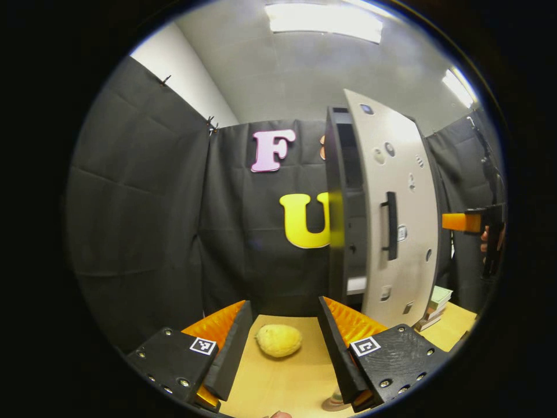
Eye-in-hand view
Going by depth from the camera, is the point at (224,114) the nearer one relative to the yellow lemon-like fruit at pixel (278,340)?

no

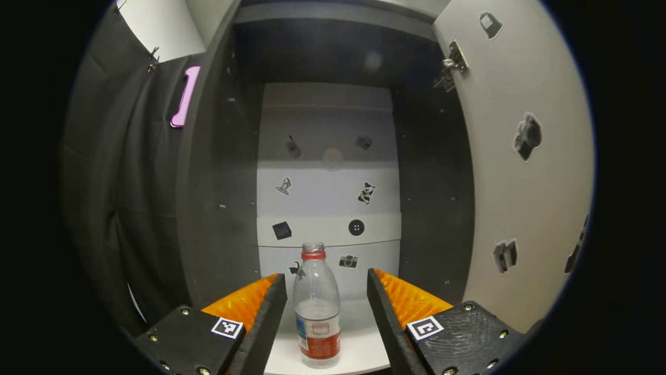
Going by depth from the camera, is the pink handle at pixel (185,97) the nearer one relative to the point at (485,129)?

no

